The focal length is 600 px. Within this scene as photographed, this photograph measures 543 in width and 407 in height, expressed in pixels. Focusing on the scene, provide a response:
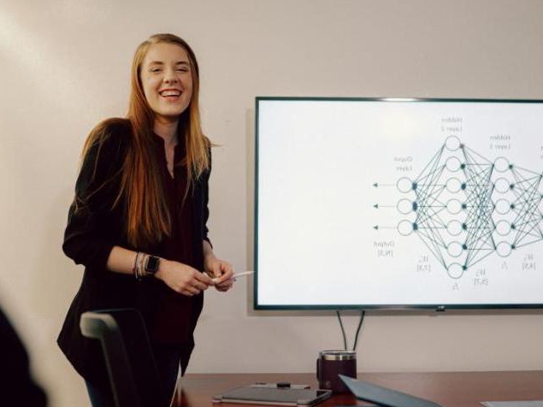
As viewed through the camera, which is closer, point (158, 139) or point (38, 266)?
point (158, 139)

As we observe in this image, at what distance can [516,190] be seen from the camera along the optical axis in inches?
86.7

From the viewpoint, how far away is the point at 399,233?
2.18 m

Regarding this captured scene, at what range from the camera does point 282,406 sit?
57.5 inches

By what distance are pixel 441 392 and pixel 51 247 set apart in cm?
144

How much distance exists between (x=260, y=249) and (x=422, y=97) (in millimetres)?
825

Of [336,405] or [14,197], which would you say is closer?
[336,405]

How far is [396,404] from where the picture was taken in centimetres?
108

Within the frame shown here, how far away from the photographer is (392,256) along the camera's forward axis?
85.3 inches

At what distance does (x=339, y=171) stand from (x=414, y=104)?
0.38m

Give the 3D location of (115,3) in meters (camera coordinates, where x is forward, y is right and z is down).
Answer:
(2.29, -0.59, -0.76)

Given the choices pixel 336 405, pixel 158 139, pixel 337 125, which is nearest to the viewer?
pixel 336 405

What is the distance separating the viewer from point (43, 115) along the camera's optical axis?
7.44ft

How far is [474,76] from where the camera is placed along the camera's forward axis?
231cm

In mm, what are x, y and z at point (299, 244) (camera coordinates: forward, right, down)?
(2157, 102, 144)

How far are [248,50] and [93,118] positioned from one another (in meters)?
0.63

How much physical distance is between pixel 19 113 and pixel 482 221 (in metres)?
1.76

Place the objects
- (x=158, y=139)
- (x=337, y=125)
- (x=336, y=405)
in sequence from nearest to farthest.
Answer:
(x=336, y=405) < (x=158, y=139) < (x=337, y=125)

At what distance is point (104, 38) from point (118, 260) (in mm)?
1033

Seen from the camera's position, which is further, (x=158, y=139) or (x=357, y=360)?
(x=357, y=360)

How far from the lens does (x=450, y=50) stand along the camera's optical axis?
231 centimetres

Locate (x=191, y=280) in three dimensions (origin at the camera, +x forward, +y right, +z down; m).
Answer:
(1.58, -0.20, 0.20)

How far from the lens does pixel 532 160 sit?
220cm
